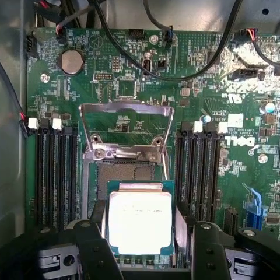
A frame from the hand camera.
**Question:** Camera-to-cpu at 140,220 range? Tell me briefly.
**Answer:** The cpu at 140,220 sits 0.14 m from the camera.

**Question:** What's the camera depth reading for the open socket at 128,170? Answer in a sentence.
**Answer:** Looking through the camera, the open socket at 128,170 is about 0.20 m away.

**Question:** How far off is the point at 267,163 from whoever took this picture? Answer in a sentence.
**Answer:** Measured from the camera, the point at 267,163 is 0.21 m away.

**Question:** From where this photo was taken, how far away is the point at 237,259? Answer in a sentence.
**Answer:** Relative to the camera, the point at 237,259 sits at a depth of 0.10 m.

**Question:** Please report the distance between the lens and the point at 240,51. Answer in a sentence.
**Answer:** The distance between the camera and the point at 240,51 comes out to 0.21 m.

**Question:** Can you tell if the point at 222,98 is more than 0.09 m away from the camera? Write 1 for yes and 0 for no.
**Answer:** 1

